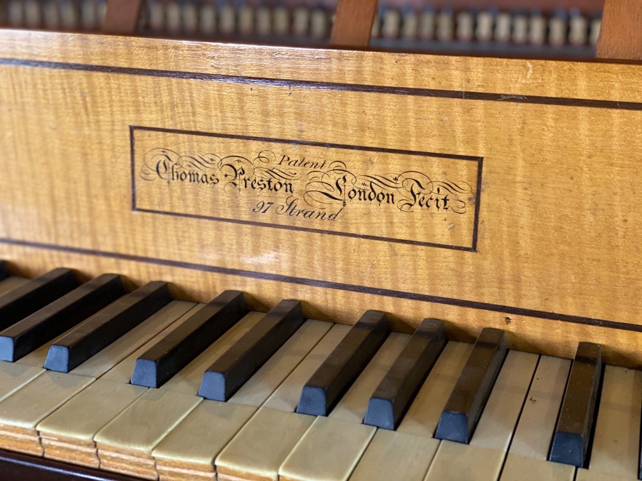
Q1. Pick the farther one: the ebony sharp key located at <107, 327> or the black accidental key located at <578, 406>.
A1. ebony sharp key

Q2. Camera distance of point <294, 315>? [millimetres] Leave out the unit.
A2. 528

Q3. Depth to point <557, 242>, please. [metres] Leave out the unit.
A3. 0.490

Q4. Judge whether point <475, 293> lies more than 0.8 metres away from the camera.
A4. no

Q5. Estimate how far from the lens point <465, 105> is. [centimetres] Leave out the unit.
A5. 48.8

